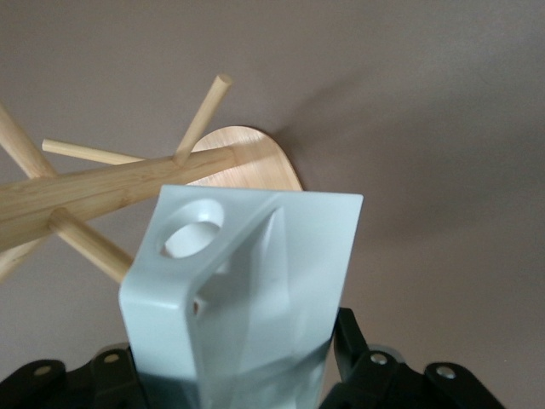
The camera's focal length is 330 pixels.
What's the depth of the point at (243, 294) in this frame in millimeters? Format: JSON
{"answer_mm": 128}
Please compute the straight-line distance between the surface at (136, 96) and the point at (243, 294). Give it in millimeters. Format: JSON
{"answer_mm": 336}
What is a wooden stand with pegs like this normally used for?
Hanging things such as mugs
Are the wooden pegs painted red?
No, they're plain light wood.
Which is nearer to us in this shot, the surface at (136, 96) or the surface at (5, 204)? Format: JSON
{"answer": "surface at (5, 204)"}
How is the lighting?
The lighting is fairly dim, with soft shadows on the plain surface behind the objects.
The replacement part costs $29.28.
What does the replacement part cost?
$29.28
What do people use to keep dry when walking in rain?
An umbrella or a raincoat
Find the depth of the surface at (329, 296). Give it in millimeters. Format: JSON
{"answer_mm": 137}
